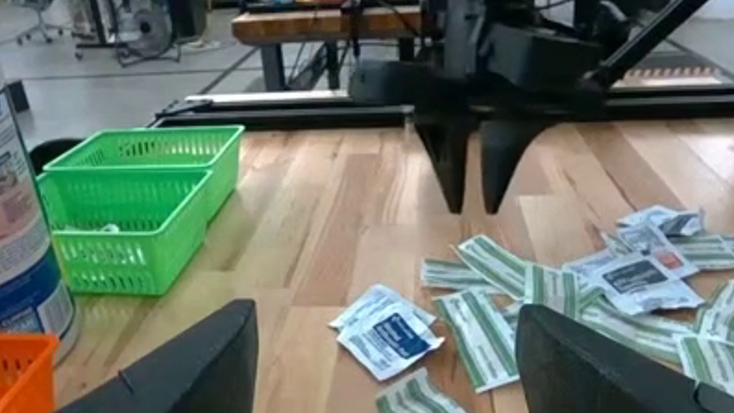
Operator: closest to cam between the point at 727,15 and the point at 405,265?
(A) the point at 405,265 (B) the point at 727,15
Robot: A
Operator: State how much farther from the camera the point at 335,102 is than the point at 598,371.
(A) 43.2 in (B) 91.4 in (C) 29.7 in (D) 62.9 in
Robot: C
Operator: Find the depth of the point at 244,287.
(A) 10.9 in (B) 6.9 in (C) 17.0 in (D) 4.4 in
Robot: C
